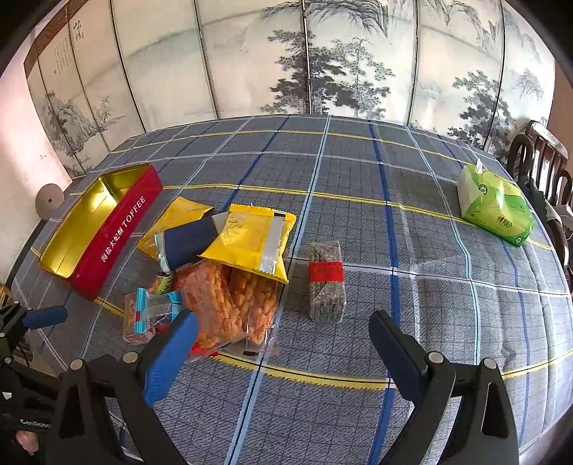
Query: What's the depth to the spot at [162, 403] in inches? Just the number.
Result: 5
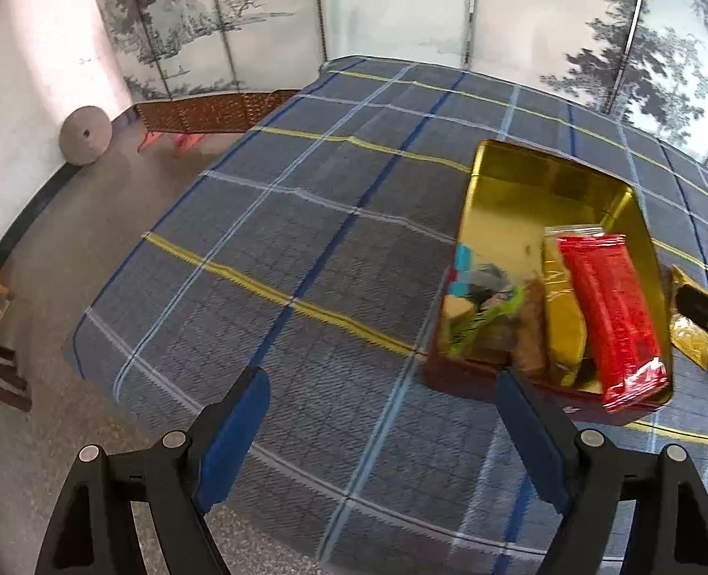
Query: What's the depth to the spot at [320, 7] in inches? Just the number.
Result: 32
